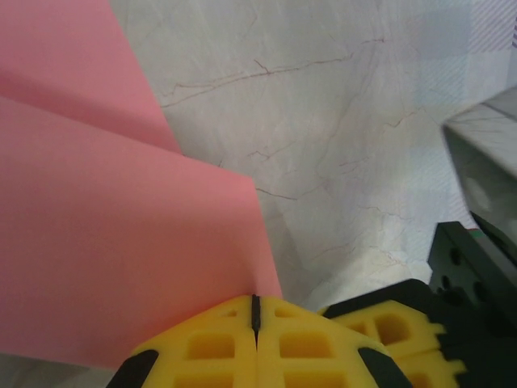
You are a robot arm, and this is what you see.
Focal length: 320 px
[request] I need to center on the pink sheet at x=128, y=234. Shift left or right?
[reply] Left, no doubt.
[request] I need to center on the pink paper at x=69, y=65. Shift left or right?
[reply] Left, no doubt.
